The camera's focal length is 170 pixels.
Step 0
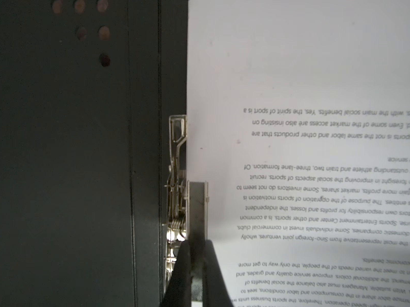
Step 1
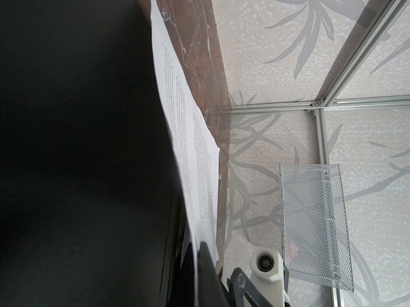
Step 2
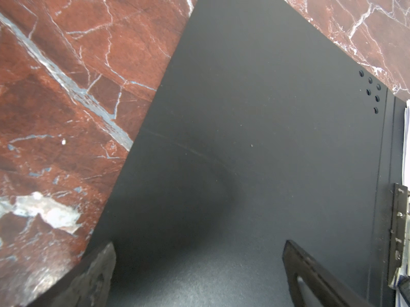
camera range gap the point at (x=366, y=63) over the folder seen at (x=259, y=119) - 70 millimeters
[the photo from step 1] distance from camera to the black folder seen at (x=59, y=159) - 80 millimeters
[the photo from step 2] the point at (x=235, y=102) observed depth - 138 millimeters
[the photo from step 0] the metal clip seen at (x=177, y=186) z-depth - 115 millimeters
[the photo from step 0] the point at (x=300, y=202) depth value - 113 millimeters
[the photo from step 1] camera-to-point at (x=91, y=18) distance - 95 millimeters
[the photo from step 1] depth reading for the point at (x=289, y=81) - 660 millimeters
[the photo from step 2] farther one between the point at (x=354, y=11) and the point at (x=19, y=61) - the point at (x=354, y=11)
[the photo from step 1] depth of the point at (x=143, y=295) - 150 millimeters
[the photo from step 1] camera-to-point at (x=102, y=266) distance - 107 millimeters
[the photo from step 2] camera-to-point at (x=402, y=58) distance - 245 millimeters
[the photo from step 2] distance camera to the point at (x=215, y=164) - 125 millimeters
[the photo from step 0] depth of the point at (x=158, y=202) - 131 millimeters
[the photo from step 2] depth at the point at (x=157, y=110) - 115 millimeters
